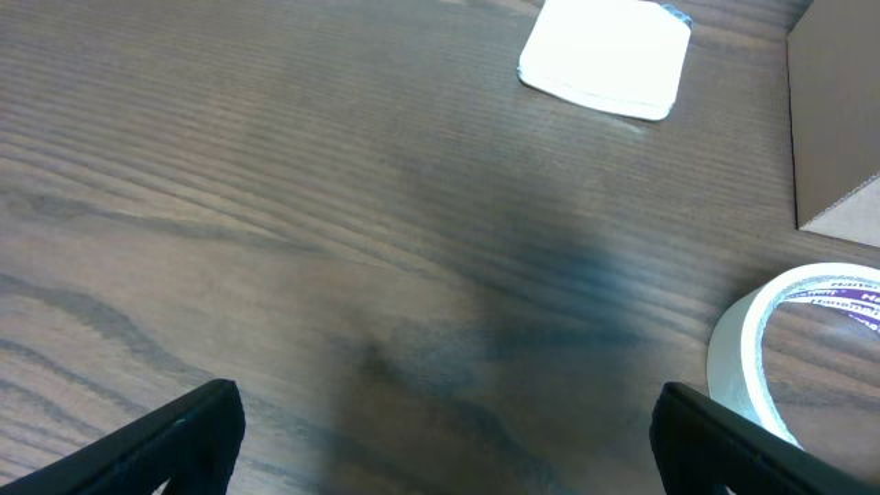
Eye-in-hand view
<question>How far is the tape roll from the end of the gripper fingers? Reply in plain English.</question>
<answer>The fingertips are 171 mm from the tape roll.</answer>
